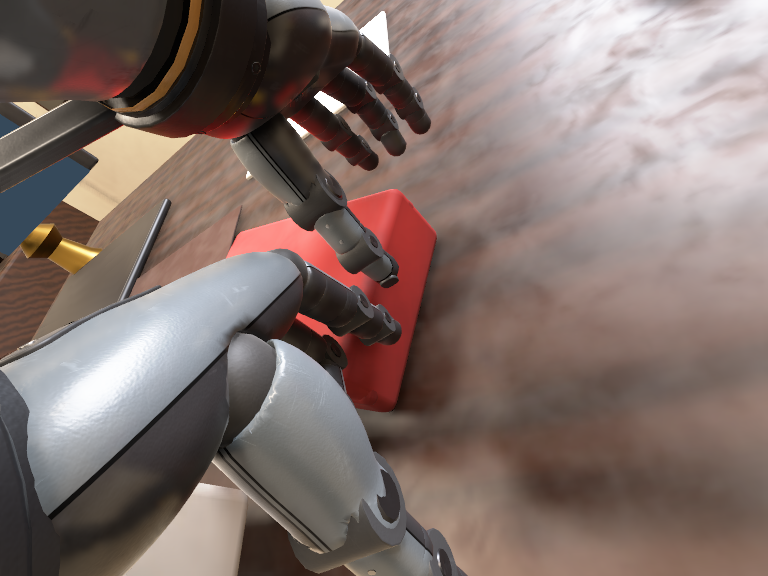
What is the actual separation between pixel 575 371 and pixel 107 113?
8.58 inches

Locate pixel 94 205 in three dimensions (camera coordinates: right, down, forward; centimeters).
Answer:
(-241.1, -68.7, 329.8)

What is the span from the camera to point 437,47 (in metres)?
0.458

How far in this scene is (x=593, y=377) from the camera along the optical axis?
0.191 metres

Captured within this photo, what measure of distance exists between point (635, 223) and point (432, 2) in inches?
18.62

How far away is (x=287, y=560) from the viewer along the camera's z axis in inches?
9.57

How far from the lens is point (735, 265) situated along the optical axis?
17.9cm

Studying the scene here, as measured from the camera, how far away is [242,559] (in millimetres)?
264

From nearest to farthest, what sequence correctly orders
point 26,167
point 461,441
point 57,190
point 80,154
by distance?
point 26,167
point 461,441
point 80,154
point 57,190

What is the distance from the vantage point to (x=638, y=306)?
0.640ft

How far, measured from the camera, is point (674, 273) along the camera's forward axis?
0.193 metres

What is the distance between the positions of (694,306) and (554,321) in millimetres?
61

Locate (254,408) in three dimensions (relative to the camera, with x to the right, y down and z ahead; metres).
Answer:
(-0.026, 0.025, 0.081)

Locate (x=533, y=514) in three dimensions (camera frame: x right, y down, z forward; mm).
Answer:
(67, 102, 179)

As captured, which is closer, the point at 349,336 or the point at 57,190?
the point at 349,336

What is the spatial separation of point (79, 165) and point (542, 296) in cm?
84.1

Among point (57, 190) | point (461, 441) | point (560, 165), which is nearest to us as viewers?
point (461, 441)

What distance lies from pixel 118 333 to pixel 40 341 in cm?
1.3

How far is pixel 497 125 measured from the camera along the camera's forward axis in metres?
0.326

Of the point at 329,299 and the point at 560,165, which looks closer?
the point at 329,299

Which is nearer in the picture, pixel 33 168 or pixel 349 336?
pixel 33 168

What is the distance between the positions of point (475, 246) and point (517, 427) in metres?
0.125

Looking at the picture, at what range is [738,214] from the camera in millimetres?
189
